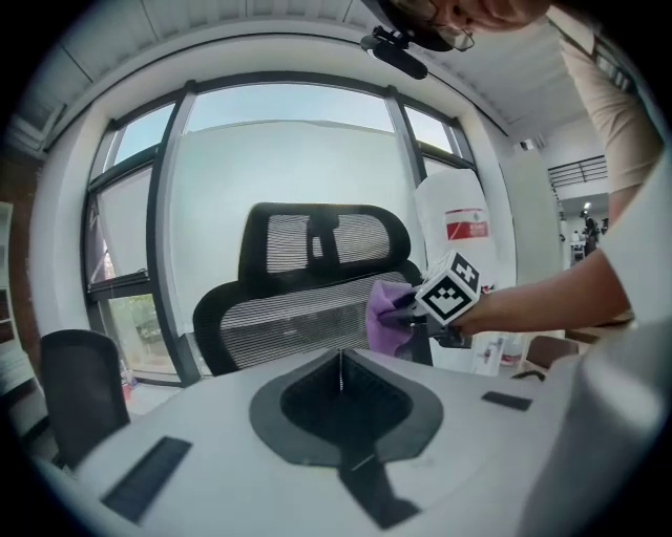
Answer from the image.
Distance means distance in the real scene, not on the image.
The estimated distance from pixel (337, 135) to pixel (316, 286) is 42.8 inches.
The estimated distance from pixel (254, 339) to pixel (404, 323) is 10.9 inches.
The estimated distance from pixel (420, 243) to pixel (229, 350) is 47.4 inches.
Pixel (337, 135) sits 34.6 inches from the camera.
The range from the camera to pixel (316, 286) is 12.1 inches.
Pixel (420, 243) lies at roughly 42.0 inches from the camera.
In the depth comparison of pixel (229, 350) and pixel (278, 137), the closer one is pixel (229, 350).
